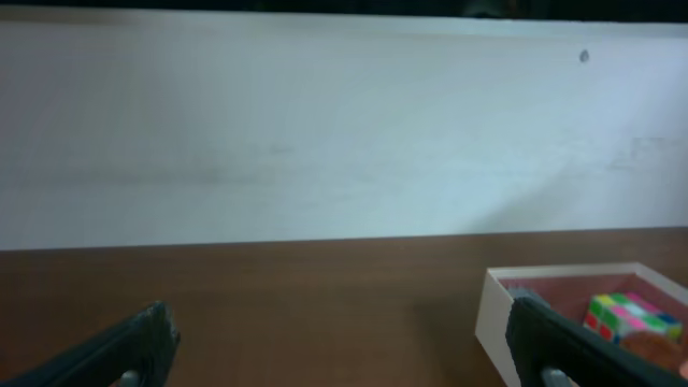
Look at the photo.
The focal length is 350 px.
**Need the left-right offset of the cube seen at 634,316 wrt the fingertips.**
right 12.3 inches

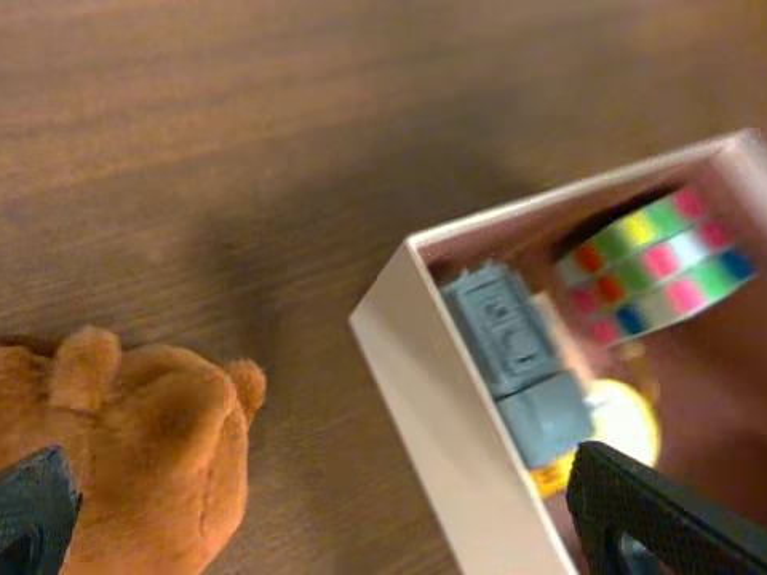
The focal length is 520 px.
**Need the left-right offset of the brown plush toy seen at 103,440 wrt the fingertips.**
left 2.8 inches

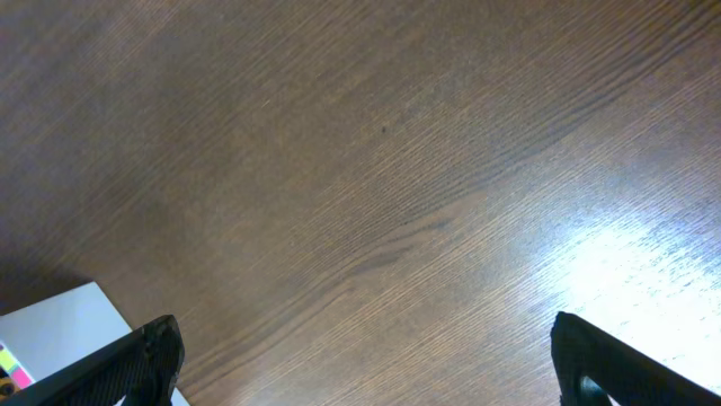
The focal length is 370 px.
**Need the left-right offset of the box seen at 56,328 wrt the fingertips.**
left 9.1 inches

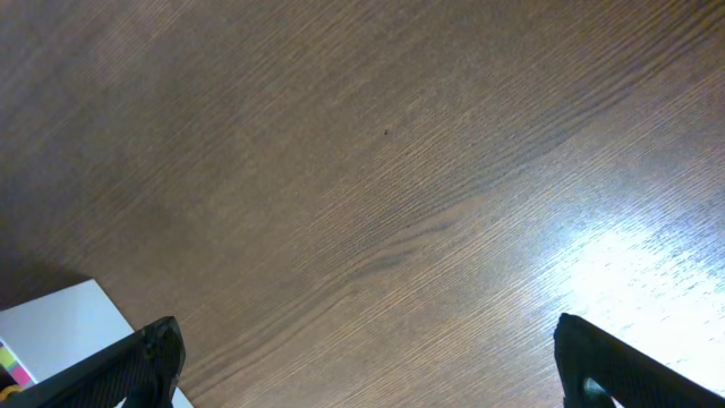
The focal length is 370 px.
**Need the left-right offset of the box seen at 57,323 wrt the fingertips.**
left 9.2 inches

